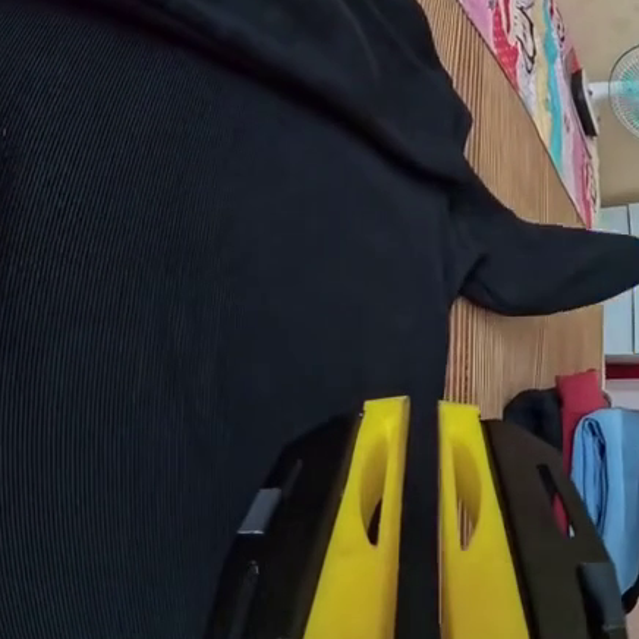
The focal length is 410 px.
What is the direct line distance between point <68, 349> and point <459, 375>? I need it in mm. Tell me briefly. The straight-line distance between point <68, 349> and point <459, 375> is 283 millimetres.
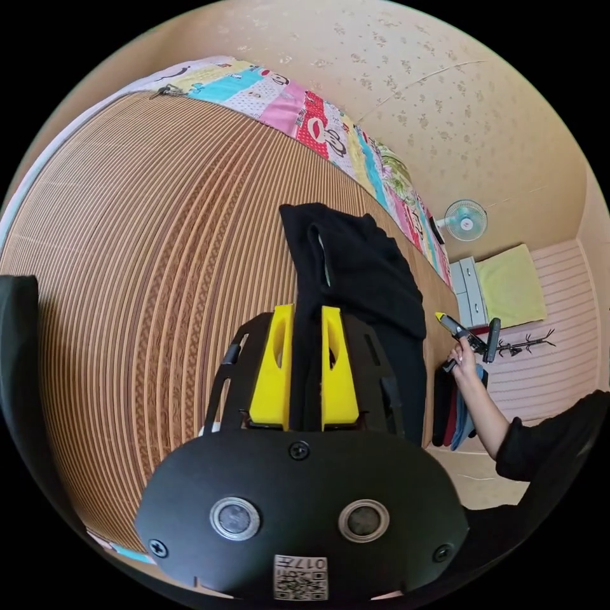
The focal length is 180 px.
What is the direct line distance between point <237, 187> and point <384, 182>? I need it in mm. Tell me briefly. The straight-line distance between point <237, 187> and point <384, 182> is 634 millimetres.
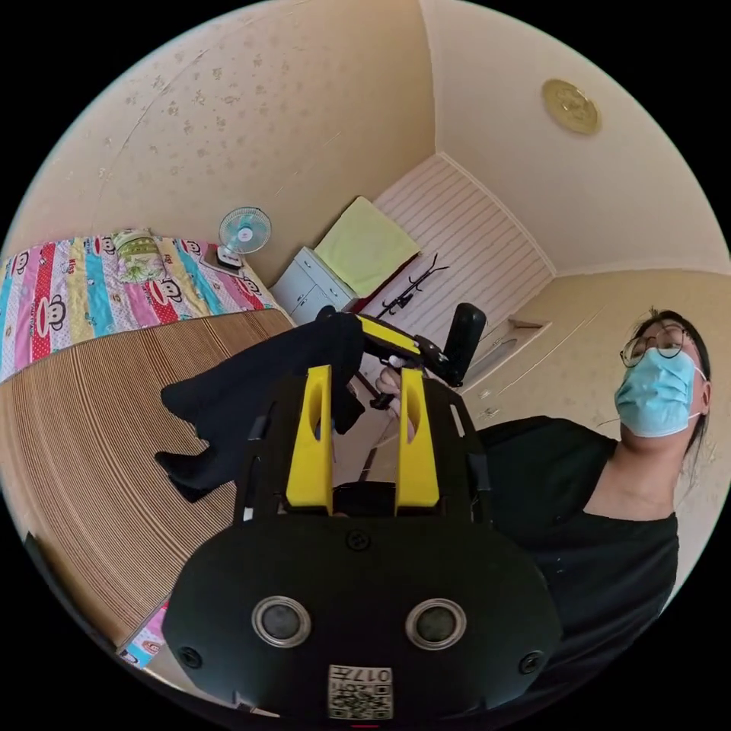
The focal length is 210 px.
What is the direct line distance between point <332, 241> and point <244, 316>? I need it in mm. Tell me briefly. The straight-line distance between point <332, 241> and point <244, 316> is 1341 millimetres.
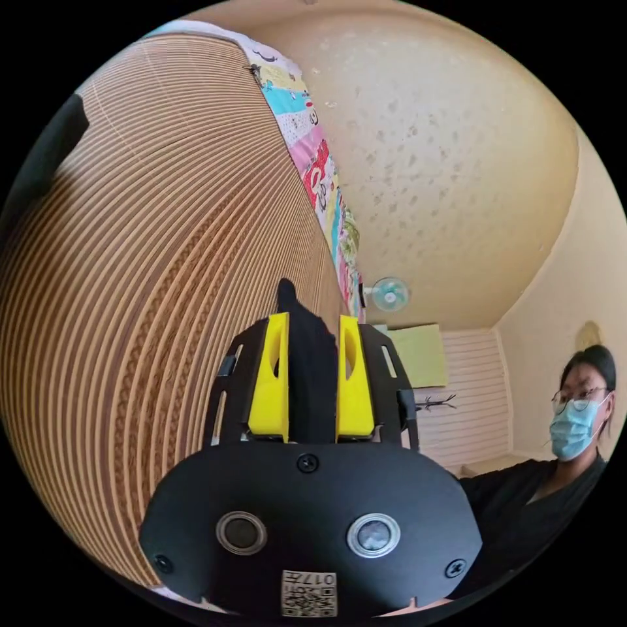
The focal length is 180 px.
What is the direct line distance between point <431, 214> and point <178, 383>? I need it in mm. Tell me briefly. The straight-line distance between point <431, 214> and point <178, 383> is 1353 millimetres.
